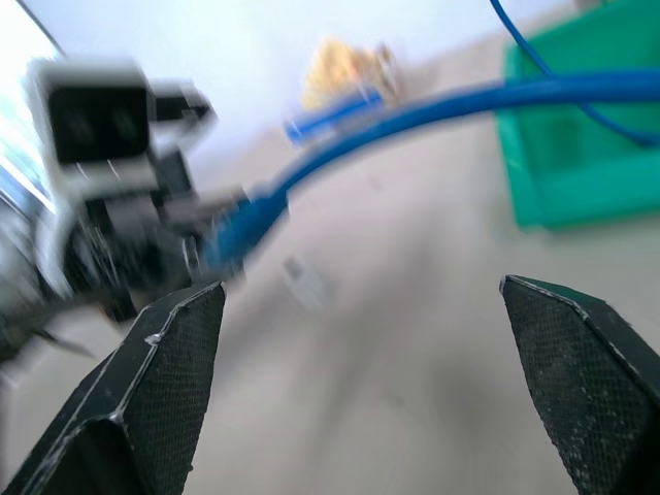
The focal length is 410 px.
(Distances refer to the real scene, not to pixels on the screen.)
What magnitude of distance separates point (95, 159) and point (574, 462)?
20.0 cm

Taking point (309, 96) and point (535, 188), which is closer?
point (535, 188)

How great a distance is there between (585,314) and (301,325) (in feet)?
0.753

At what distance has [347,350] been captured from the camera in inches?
9.83

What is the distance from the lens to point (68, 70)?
0.160m

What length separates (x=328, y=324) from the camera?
275mm

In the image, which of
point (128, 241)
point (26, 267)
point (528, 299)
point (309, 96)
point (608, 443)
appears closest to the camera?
point (608, 443)

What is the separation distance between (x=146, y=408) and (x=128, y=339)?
12 mm

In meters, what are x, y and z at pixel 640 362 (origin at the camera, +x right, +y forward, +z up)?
(0.048, 0.061, -0.017)

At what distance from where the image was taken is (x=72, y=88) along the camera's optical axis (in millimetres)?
162

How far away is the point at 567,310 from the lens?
0.246 feet

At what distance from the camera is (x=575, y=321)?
72 mm

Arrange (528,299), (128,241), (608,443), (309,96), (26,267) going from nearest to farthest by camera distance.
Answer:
(608,443), (528,299), (128,241), (26,267), (309,96)

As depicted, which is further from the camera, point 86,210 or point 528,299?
point 86,210

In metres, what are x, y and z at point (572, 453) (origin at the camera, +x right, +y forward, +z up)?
(0.045, 0.074, -0.038)

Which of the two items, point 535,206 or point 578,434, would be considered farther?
point 535,206

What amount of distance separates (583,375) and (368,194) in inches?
12.51

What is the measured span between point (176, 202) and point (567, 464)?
174mm

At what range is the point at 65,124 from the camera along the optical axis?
167 mm

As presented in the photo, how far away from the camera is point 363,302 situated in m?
0.273

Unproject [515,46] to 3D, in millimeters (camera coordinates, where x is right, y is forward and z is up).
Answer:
(132, 280, 139)

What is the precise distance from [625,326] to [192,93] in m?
0.202

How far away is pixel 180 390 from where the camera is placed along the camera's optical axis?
0.238 feet
